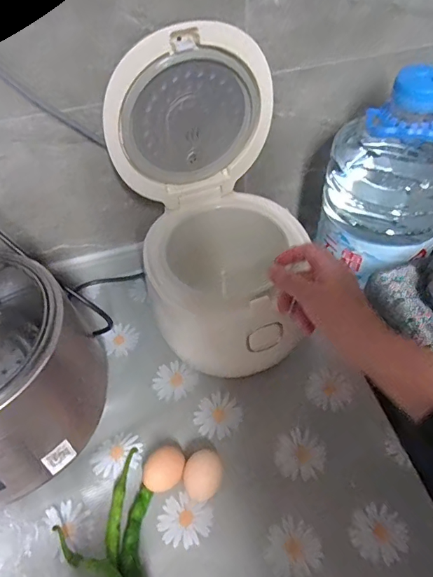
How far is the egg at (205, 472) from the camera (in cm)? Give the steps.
Opposite edges: (202, 449), (202, 502)
Physical span ≈ 6.1 cm
Apparent span = 502 − 449 = 53 px
Focal length ≈ 440 px
Depth = focal length × physical span ÷ apparent span = 440 × 6.1 ÷ 53 = 50.6 cm
